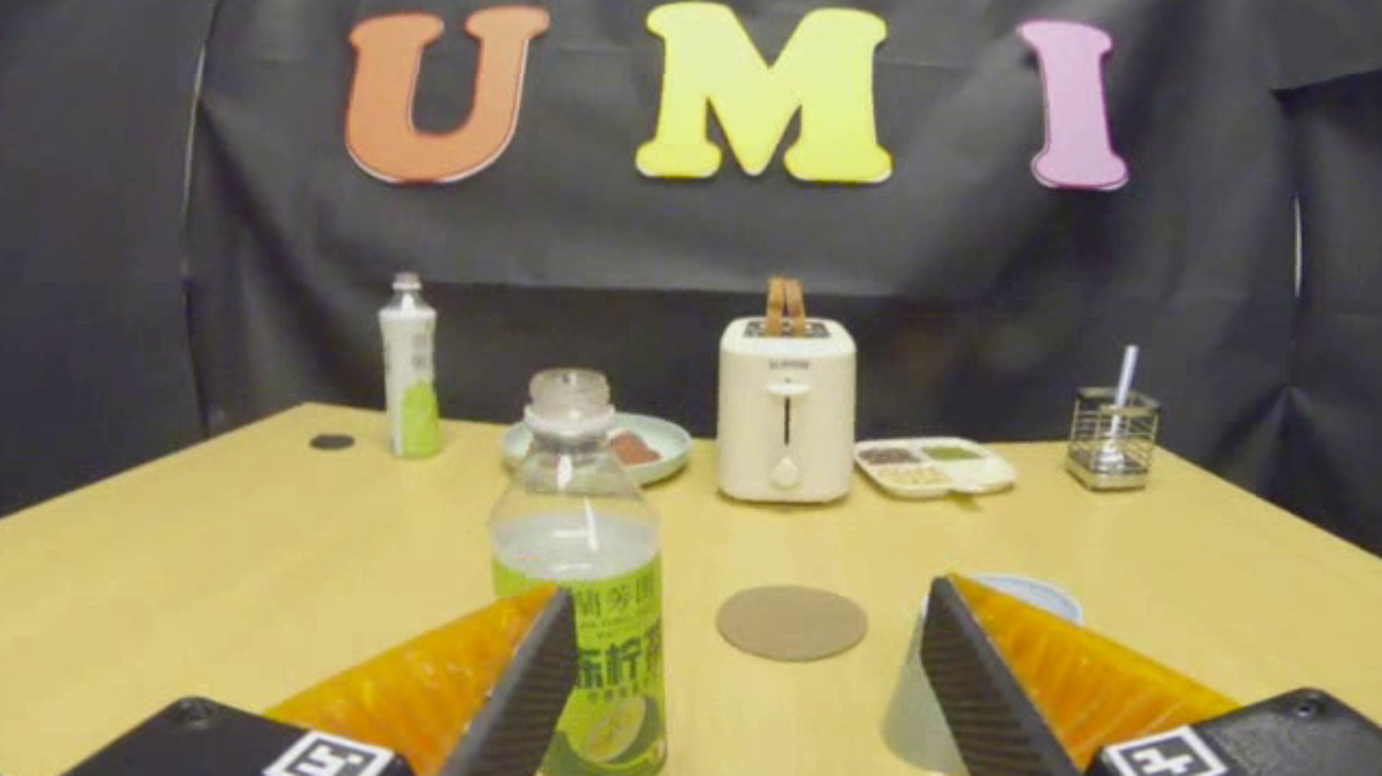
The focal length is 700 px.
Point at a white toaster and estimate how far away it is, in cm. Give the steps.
Location: (787, 407)
Edge pixels: (718, 407), (852, 411)
Size in pixels = √((852 − 718)² + (411 − 407)²) = 134 px
Physical size ≈ 11.7 cm
Depth = focal length × physical size / size in pixels = 700 × 11.7 / 134 = 61.1 cm
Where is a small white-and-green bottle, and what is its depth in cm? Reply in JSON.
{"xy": [409, 368], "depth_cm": 66.6}
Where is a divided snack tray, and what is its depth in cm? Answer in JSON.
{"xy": [937, 466], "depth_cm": 68.3}
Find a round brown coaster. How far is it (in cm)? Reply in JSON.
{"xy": [792, 622], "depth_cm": 40.2}
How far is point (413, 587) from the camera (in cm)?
39.2
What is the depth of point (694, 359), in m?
0.907
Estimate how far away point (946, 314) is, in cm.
91.8
